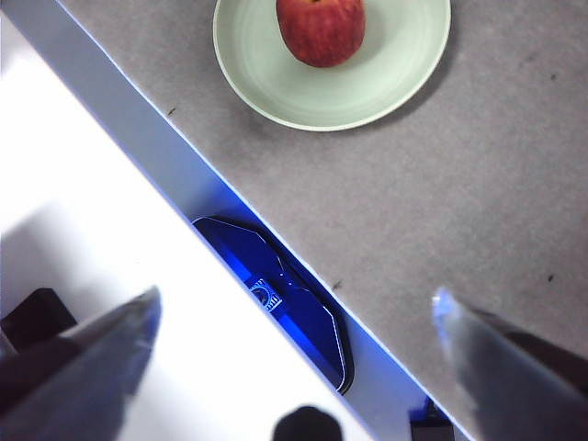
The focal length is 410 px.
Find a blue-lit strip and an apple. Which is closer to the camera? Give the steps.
Blue-lit strip: at (276, 286), depth: about 97.5 cm
Apple: at (321, 28), depth: about 30.4 cm
Comparison: 30.4 < 97.5
Closer to the camera: apple
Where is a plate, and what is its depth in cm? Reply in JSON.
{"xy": [385, 79], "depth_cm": 35.8}
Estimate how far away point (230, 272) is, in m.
0.35
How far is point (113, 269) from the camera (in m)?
0.37
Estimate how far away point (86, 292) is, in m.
0.37
